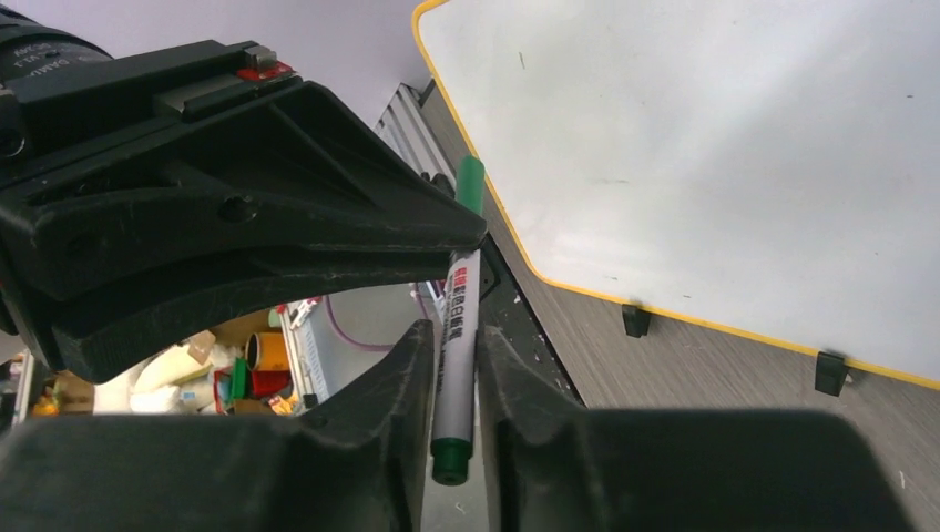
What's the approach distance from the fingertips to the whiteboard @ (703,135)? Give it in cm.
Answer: 14.2 cm
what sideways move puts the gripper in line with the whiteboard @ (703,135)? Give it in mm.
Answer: right by 134 mm
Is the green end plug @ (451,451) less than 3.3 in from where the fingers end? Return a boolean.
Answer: true
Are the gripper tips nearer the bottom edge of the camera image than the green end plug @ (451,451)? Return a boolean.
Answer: false
